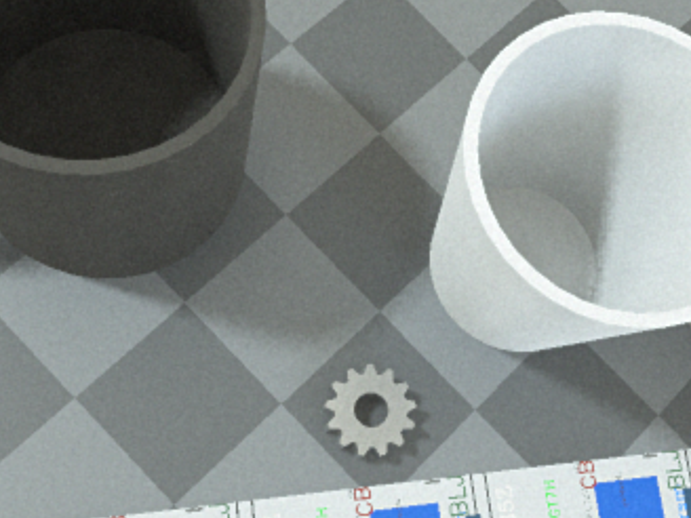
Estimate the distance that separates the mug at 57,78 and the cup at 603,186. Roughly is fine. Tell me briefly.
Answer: Looks like 6 in.
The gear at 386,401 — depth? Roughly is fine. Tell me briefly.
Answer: I'd say 10 in.
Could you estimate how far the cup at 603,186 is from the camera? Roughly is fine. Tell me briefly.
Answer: Estimated at 11 in.
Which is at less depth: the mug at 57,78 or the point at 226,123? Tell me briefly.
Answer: That's the point at 226,123.
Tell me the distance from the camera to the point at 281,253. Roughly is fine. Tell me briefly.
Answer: It's roughly 11 in from the lens.
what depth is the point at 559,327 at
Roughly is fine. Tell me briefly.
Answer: Depth: 9 in.
